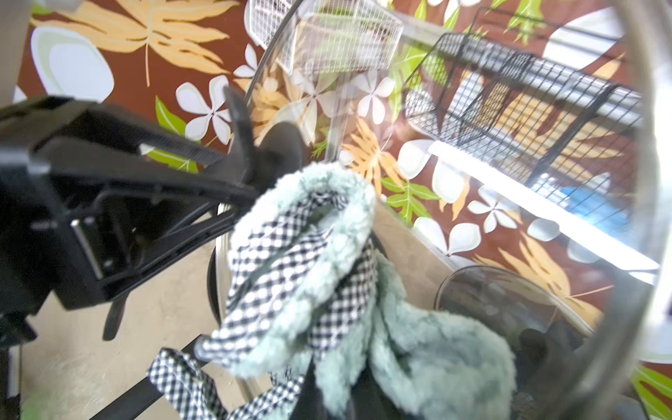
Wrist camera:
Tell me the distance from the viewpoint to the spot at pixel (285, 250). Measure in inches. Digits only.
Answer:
2.6
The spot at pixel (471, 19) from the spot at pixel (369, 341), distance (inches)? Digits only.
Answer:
22.1
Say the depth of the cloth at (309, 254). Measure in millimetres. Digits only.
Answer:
63
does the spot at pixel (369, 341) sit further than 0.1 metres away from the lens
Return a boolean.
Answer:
False
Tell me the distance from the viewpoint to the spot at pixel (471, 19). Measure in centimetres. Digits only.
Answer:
42.7
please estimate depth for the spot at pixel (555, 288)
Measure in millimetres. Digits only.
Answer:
463
